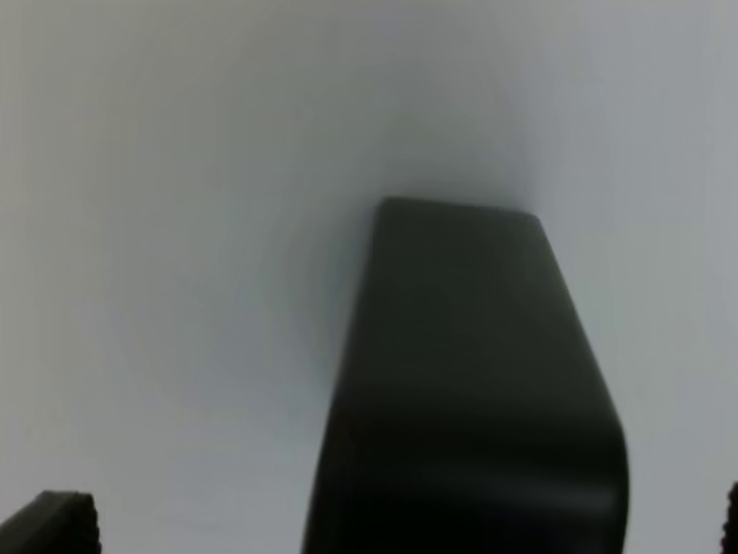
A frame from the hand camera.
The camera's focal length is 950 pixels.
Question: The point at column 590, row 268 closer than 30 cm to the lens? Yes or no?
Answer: yes

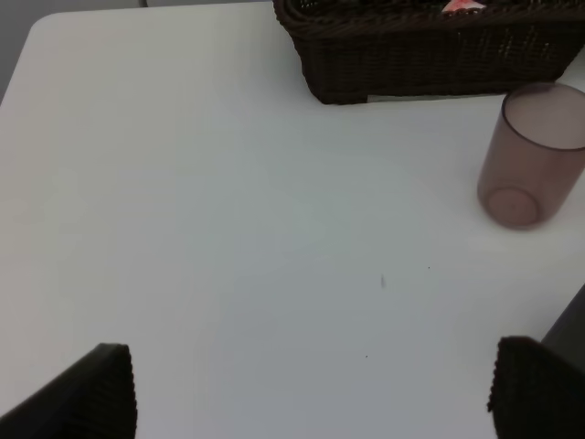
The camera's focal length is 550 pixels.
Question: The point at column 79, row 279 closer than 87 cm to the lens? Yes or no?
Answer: yes

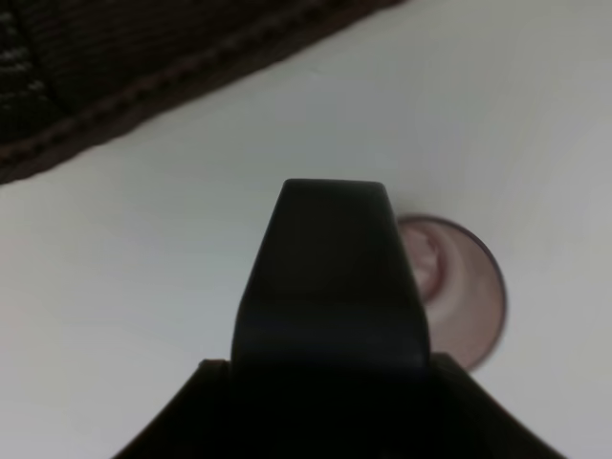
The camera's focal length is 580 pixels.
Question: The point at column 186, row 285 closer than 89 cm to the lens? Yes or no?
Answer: yes

